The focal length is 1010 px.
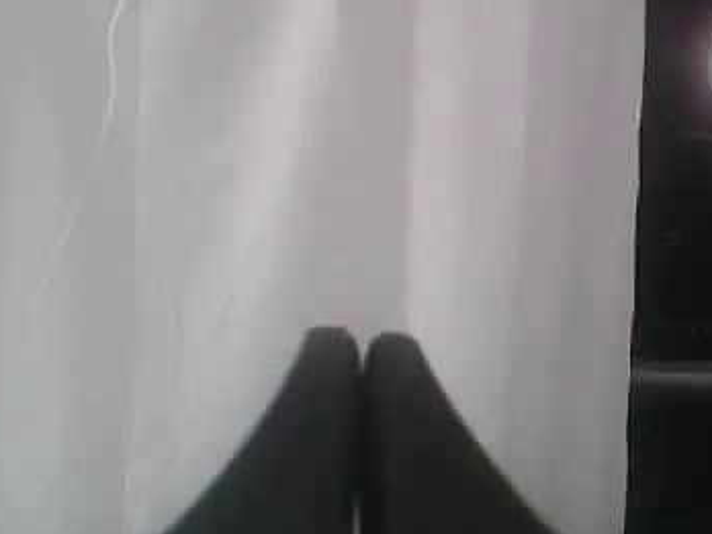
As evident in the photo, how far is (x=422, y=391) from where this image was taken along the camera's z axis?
0.106 meters

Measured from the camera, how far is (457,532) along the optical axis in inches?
3.12

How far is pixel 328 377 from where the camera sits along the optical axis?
0.103 m

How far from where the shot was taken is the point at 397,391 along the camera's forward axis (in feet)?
0.345
